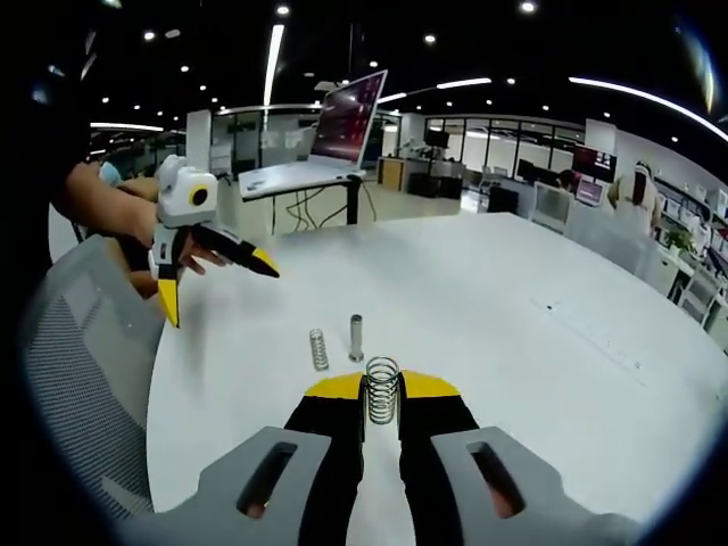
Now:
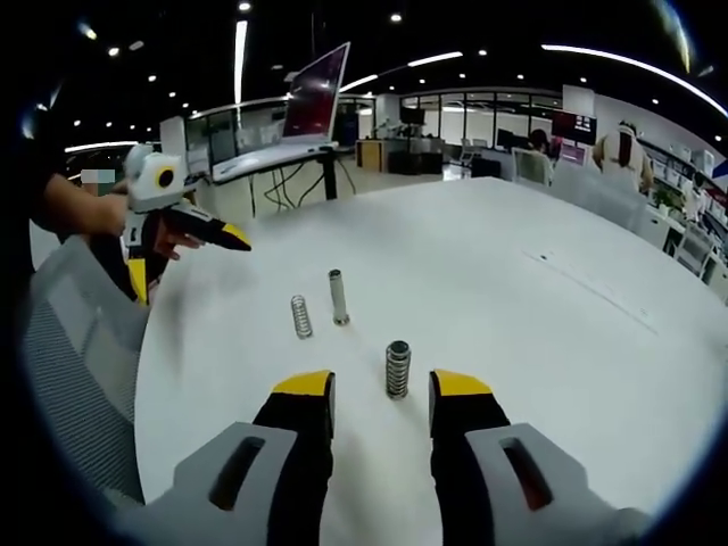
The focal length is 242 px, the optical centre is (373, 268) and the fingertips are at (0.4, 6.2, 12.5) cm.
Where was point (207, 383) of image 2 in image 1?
[226, 402]
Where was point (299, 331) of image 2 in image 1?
[317, 363]
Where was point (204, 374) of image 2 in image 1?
[223, 393]
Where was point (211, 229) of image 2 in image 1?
[240, 251]
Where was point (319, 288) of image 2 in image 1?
[335, 320]
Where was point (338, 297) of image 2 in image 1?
[356, 338]
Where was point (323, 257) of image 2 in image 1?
[342, 289]
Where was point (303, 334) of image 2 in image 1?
[320, 367]
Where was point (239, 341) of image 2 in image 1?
[259, 365]
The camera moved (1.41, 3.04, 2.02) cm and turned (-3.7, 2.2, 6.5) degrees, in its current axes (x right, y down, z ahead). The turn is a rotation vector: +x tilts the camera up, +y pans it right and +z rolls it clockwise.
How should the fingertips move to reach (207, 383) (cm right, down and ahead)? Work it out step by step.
Same point in image 1: (226, 402)
Lens distortion: too large to triangulate
Depth ≈ 16.1 cm
Right of the camera ≈ -15.0 cm
Down from the camera ≈ 10.4 cm
Offset = (right, down, depth) − fingertips = (-15.0, 10.4, 16.1) − (0.4, 6.2, 12.5) = (-15.4, 4.2, 3.6) cm
Between the fingers? no
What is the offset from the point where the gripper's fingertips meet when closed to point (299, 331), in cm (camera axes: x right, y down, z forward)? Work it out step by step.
Same point in image 1: (317, 363)
Lens distortion: too large to triangulate
Depth ≈ 22.0 cm
Right of the camera ≈ -7.1 cm
Down from the camera ≈ 6.1 cm
Offset = (right, down, depth) − fingertips = (-7.1, 6.1, 22.0) − (0.4, 6.2, 12.5) = (-7.5, -0.1, 9.5) cm
Between the fingers? no
